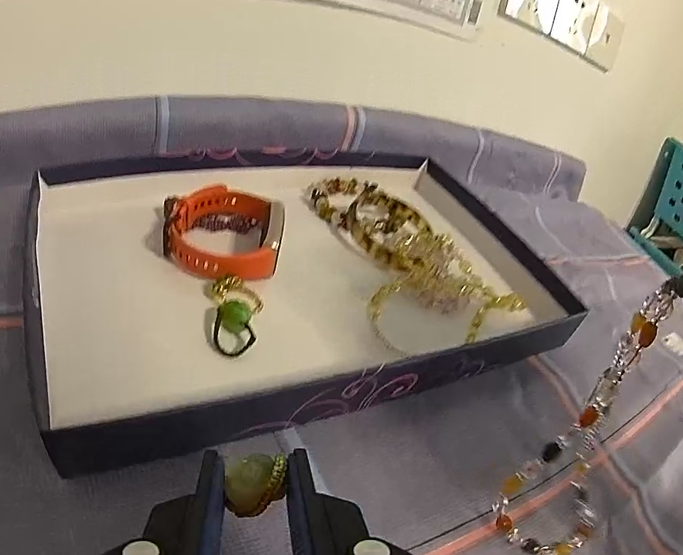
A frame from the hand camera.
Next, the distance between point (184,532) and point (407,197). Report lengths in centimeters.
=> About 33 cm.
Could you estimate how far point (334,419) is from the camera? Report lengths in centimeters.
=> About 18 cm.
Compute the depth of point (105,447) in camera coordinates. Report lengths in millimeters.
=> About 126 mm.
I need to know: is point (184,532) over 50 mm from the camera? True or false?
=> True.
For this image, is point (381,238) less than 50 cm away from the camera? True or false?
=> True.
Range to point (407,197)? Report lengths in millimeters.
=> About 371 mm.
